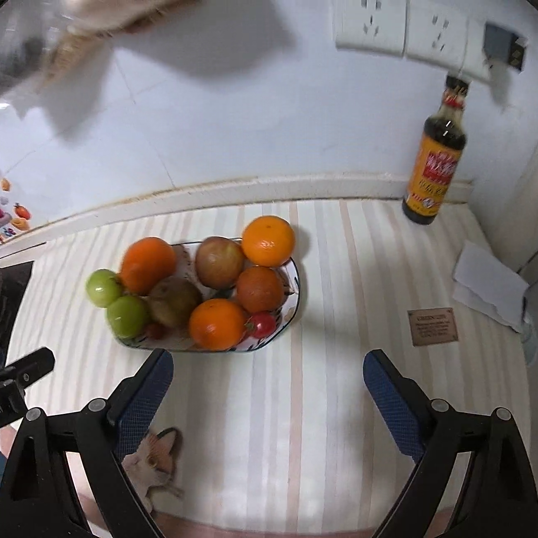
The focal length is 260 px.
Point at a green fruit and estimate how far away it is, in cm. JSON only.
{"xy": [102, 286], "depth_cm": 27.6}
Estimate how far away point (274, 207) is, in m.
0.40
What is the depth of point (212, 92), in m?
0.25
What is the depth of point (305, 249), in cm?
34.9
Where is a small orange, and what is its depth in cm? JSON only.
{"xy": [217, 324], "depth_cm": 24.9}
